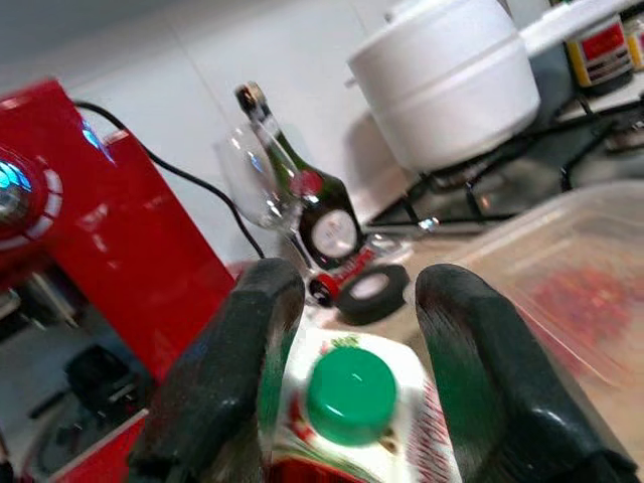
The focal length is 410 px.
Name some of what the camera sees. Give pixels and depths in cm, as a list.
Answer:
- green cap (351, 395): 10.9 cm

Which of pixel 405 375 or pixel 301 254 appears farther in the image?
pixel 301 254

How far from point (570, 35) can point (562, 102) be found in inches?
4.42

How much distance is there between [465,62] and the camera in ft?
1.43

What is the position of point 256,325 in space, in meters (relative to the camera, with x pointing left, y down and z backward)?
(0.011, 0.013, -0.066)

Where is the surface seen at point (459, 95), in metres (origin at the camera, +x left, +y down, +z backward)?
(-0.146, -0.164, -0.444)

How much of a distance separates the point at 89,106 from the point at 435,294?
1.291 ft

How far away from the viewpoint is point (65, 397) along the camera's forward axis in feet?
1.35

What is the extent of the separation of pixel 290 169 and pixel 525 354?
0.44 meters

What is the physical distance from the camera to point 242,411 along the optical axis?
0.06 m

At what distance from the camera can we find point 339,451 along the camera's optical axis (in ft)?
0.34

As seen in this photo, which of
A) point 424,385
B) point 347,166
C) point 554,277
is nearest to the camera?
point 424,385

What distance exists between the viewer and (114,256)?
0.30 meters

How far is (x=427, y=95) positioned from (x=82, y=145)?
345mm

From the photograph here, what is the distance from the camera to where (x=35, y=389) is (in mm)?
433

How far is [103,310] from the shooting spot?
0.969 ft

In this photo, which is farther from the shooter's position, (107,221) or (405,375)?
(107,221)

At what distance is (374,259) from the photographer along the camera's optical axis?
45.2 centimetres
